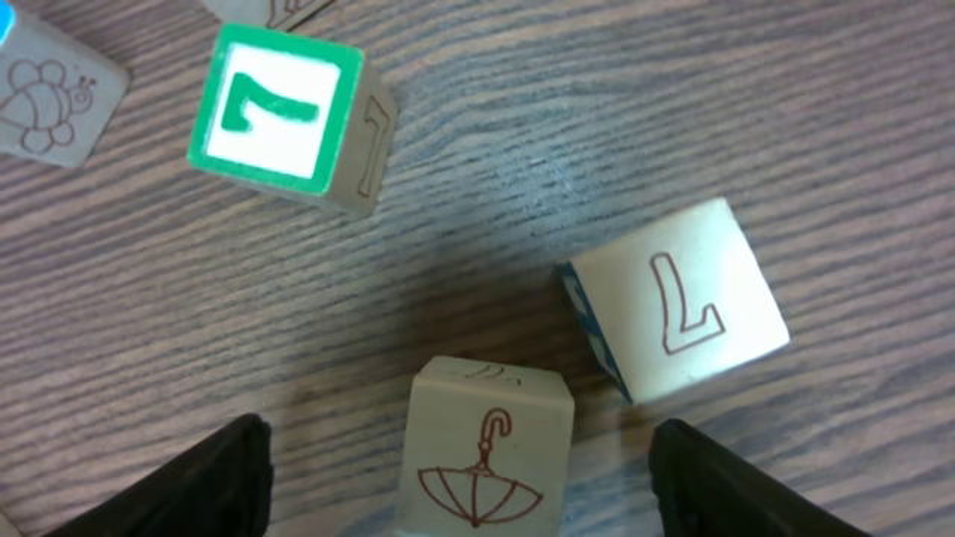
Input: Is the letter cube at pixel (293, 132) positioned to the left or right of the gripper in this frame? Reply in plain English.
Output: From what I can see, left.
Input: In the approach direction, what's the distance between the fingertips and the letter cube at pixel (293, 132)? Reply in plain English.
Output: Something like 0.8 inches.
Input: How far should the fingers shift up or down, in the wrist frame, to be in line with the letter cube at pixel (293, 132)? Reply in plain English.
Output: Approximately 2.2 inches up.
